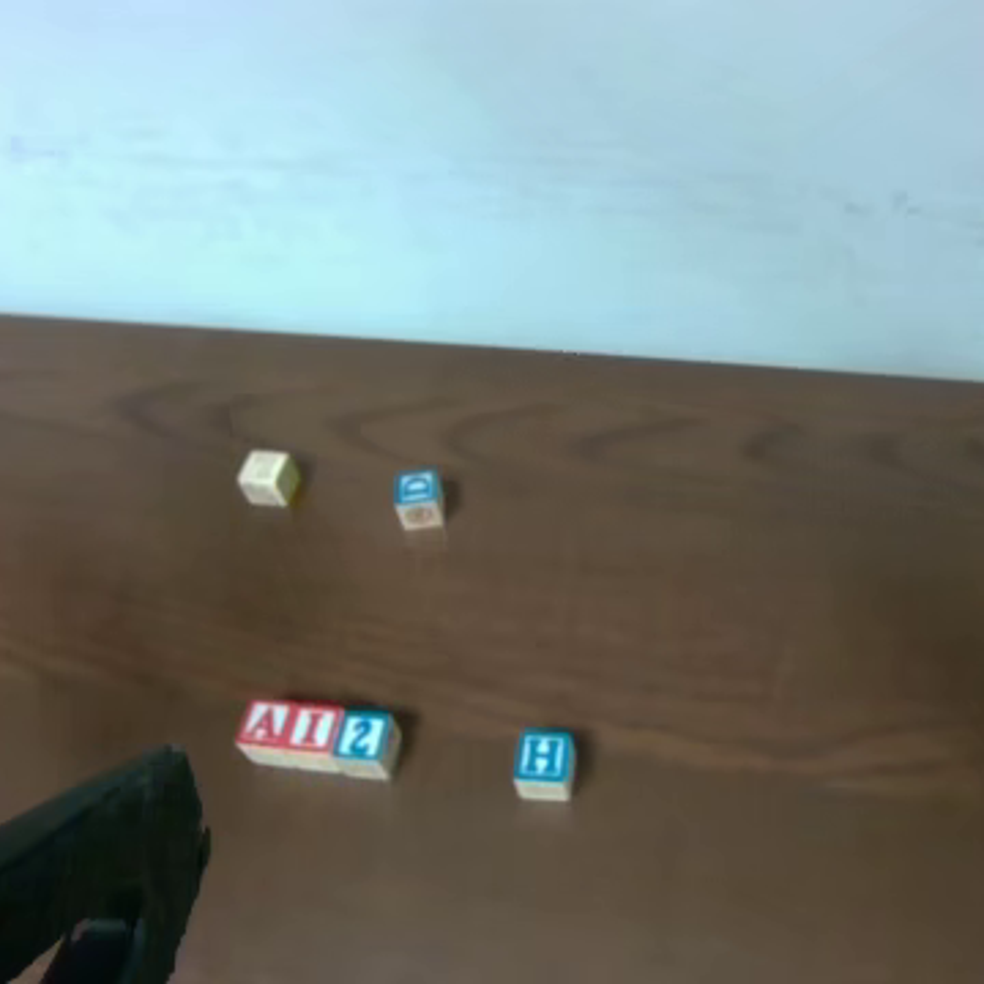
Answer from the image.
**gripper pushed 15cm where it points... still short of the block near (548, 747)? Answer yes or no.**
yes

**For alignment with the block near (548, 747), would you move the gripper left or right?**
Should be left.

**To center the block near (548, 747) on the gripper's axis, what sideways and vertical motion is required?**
Shift 4.1cm left and 28.0cm down.

